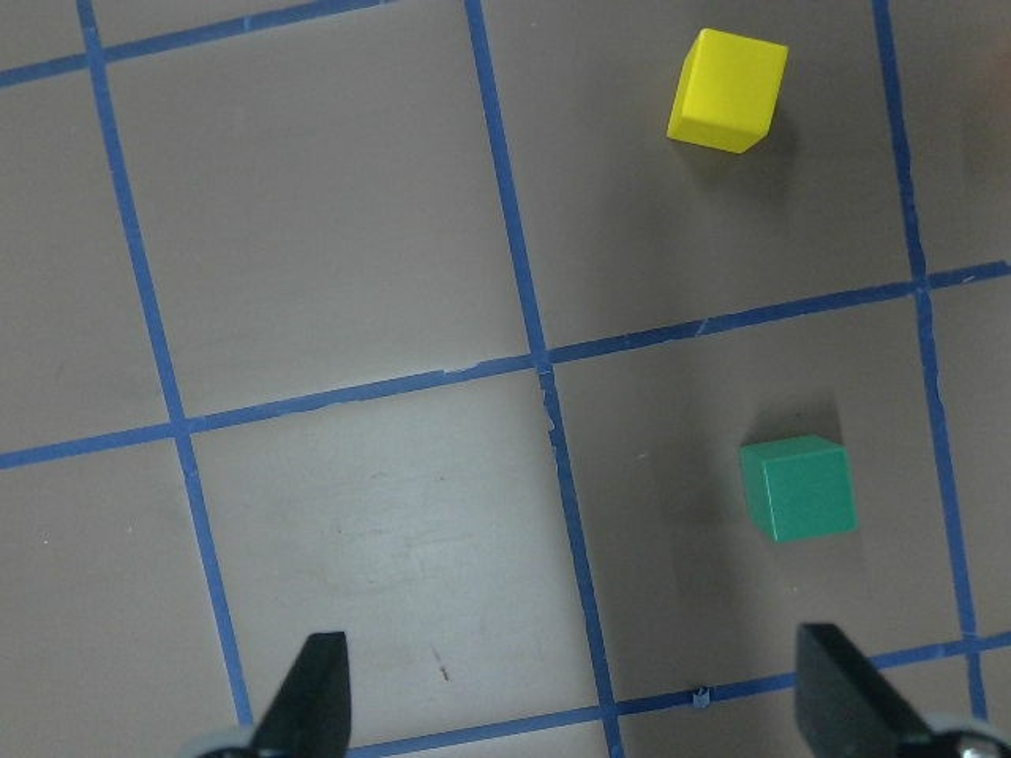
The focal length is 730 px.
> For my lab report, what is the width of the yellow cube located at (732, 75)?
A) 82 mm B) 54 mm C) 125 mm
B
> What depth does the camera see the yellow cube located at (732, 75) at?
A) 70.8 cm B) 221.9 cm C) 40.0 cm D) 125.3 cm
C
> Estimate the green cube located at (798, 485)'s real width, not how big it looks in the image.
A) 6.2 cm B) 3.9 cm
A
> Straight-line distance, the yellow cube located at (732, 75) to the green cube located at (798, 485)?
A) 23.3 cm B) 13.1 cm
A
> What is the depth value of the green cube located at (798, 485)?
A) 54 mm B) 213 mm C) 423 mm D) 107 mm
C
